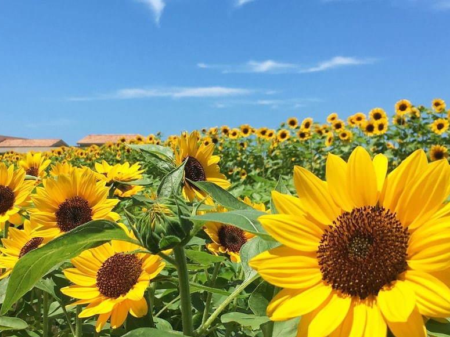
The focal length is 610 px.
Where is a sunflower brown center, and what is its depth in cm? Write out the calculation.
Pixel: (363, 251)
Opposite edges: (329, 284), (396, 218)
Span in the image = sqrt((396 - 329)^2 + (284 - 218)^2) = 94 px
True span ≈ 6.4 cm
Distance from the camera = focal length * true span / span in the image = 610 * 6.4 / 94 = 41.5 cm
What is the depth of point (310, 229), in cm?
42.0
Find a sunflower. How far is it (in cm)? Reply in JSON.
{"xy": [369, 254], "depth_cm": 40.7}
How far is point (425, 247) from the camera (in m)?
0.392
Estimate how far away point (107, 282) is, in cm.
62.1
